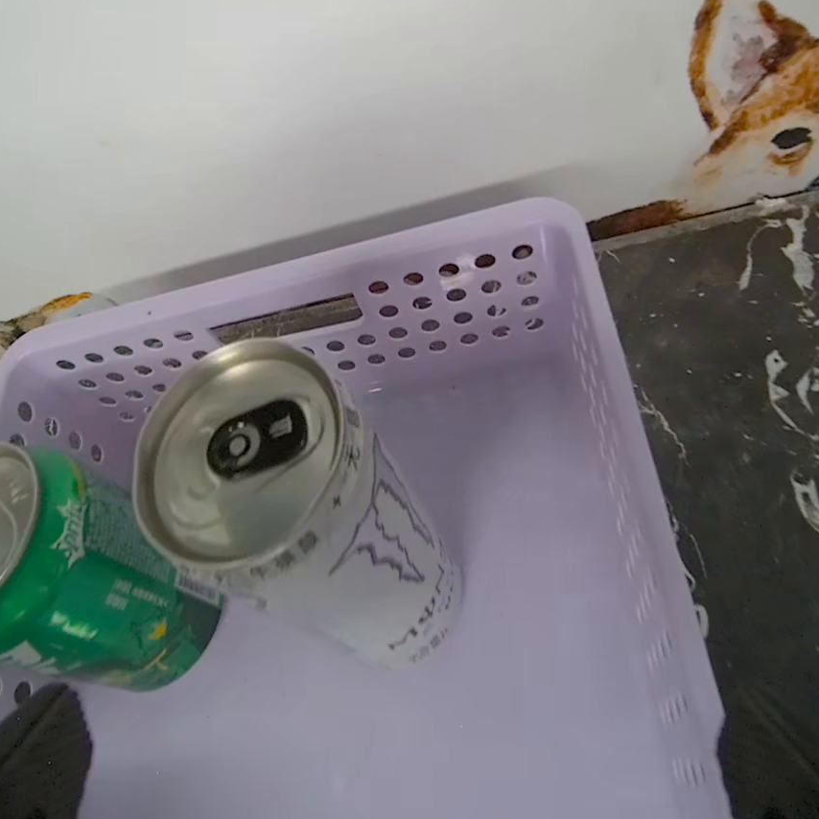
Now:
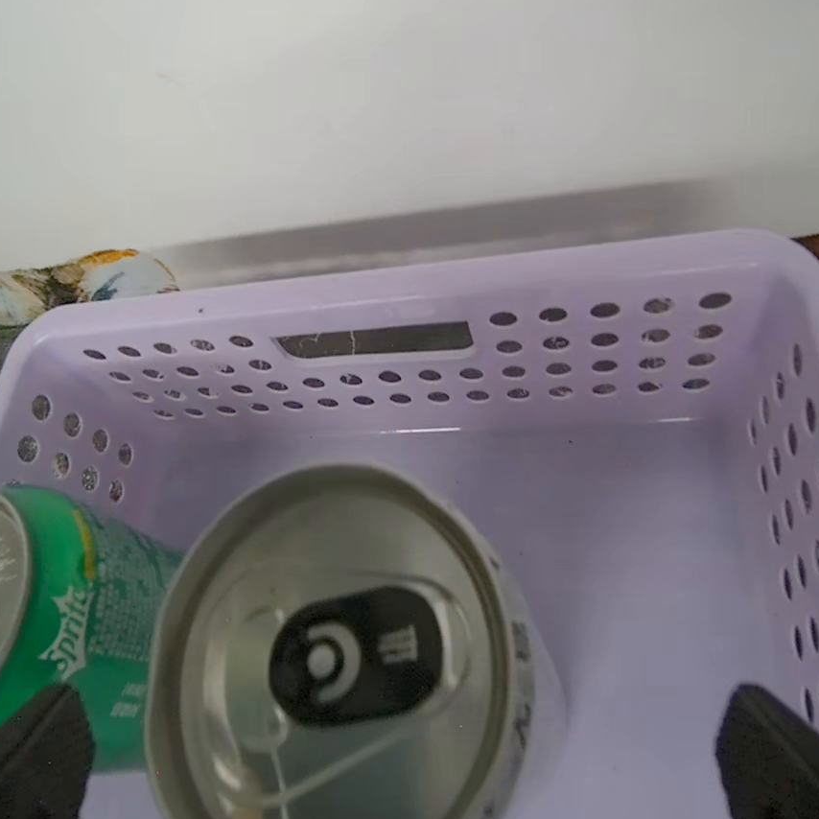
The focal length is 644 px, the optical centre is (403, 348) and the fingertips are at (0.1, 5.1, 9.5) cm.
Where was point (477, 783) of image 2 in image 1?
[328, 486]
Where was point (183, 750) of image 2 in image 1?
[159, 515]
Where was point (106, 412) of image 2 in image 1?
[78, 417]
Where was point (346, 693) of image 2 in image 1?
[253, 458]
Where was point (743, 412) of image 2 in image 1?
[570, 342]
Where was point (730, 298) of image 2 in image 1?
[531, 248]
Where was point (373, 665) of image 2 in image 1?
[267, 440]
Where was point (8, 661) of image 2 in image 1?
[27, 550]
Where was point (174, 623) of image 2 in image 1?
[145, 454]
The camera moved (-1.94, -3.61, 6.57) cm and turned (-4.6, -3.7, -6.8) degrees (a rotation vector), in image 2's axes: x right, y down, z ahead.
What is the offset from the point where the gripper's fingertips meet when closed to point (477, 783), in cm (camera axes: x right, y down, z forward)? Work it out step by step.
In image 1: (328, 486)
Lens distortion: small
Corrected for the turn = (328, 486) rotated by (4.6, 3.7, 6.8) degrees = (358, 425)
Parallax in y = 425 - 783 = -358 px
Pixels from centre = 425 - 348 = 77 px
Depth = (focal length × move down - pixels from centre × move ahead) / parallax = (644 × (-3.61) - 77 × 6.57) / (-358) = (-2324.84 - 505.89) / (-358) = -2830.73 / (-358) = 7.9 cm
Right of the camera ≈ 0.9 cm
Down from the camera ≈ 5.0 cm
From the fingertips = (right, down, depth) - fingertips = (0.9, 5.0, 7.9) - (0.1, 5.1, 9.5) = (0.8, -0.1, -1.6) cm
Between the fingers? yes
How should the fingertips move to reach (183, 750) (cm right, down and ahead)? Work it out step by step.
In image 1: (159, 515)
Lens distortion: small
Corrected for the turn = (159, 515) rotated by (4.6, 3.7, 6.8) degrees = (195, 432)
Parallax in y = 432 - 750 = -318 px
Pixels from centre = 432 - 348 = 84 px
Depth = (focal length × move down - pixels from centre × move ahead) / parallax = (644 × (-3.61) - 84 × 6.57) / (-318) = (-2324.84 - 551.88) / (-318) = -2876.72 / (-318) = 9.0 cm
Right of the camera ≈ -3.1 cm
Down from the camera ≈ 5.3 cm
From the fingertips = (right, down, depth) - fingertips = (-3.1, 5.3, 9.0) - (0.1, 5.1, 9.5) = (-3.2, 0.2, -0.5) cm
Between the fingers? maybe
